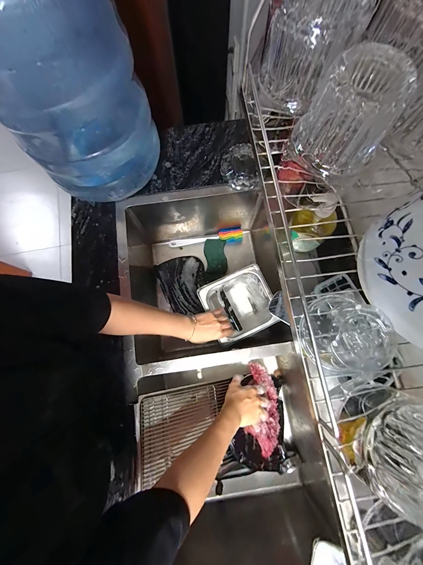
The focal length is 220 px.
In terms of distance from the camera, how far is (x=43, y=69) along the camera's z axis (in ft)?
0.860

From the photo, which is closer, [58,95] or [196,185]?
[58,95]

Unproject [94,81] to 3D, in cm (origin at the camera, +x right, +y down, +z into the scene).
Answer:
(-16.2, -27.6, 30.6)

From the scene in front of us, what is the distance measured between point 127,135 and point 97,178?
0.352 feet

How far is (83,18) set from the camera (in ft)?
0.826

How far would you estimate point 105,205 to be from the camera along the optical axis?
54.1cm

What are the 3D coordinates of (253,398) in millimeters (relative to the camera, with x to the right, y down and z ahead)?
(98, 271, 521)

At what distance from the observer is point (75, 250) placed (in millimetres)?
519

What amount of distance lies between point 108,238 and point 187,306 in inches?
12.13

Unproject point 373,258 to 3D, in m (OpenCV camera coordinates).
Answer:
(0.154, -0.023, 0.212)

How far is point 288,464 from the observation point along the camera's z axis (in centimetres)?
55.7

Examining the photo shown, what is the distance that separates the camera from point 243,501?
1.973ft

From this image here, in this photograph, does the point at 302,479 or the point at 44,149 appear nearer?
the point at 44,149

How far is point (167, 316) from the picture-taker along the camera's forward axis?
0.443 m

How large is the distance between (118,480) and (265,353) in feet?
1.202

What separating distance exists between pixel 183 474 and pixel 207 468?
4.4cm

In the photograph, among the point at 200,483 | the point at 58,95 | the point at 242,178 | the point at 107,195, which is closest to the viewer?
the point at 58,95

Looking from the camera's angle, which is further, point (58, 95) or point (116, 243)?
point (116, 243)

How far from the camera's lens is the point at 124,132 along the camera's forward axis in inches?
15.05

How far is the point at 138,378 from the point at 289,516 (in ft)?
1.734

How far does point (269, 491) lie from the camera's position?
605 millimetres

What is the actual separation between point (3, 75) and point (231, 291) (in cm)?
62.1

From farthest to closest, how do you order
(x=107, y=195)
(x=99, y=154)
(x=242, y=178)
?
(x=242, y=178) > (x=107, y=195) > (x=99, y=154)
